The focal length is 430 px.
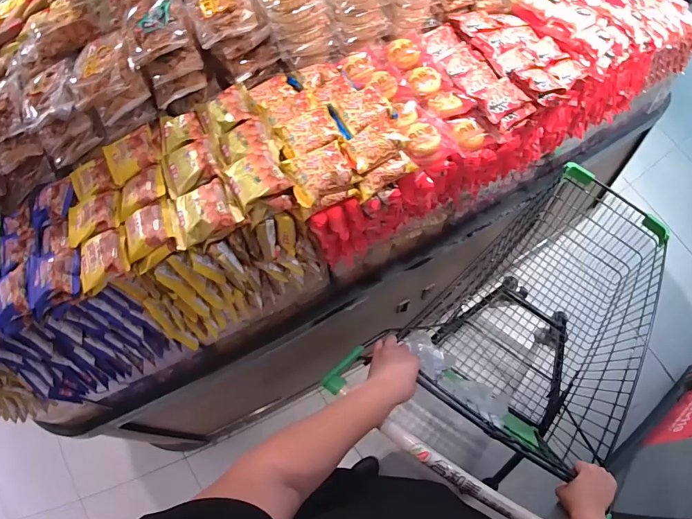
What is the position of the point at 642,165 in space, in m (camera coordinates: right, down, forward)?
(1.627, -0.476, 1.888)

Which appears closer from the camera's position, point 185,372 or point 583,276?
point 185,372

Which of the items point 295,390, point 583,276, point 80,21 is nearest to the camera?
point 80,21

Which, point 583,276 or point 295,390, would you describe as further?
point 295,390

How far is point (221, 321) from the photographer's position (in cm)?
71.8

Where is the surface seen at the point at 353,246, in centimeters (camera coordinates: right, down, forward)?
(1.2, -2.2, 71.0)

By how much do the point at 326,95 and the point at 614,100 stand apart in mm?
715

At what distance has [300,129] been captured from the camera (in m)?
0.581

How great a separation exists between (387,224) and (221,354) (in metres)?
0.467

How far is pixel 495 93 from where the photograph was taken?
63.1 cm

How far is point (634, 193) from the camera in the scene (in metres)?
1.792

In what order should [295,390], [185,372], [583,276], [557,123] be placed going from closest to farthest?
[557,123] → [185,372] → [583,276] → [295,390]

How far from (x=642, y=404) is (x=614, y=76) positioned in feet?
4.155

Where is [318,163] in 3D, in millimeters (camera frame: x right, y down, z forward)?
(-38, -126, 553)

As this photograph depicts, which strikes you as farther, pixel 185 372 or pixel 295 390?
pixel 295 390

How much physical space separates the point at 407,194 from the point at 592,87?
47.0cm

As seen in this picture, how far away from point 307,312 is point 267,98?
1.558 ft

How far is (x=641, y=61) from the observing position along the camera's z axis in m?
0.744

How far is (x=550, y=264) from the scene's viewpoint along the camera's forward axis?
1.200 meters

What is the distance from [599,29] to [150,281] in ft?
3.215

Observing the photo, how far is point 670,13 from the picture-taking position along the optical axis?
80.5 cm

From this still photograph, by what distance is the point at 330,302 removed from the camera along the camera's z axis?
975 millimetres

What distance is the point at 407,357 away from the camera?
657 millimetres
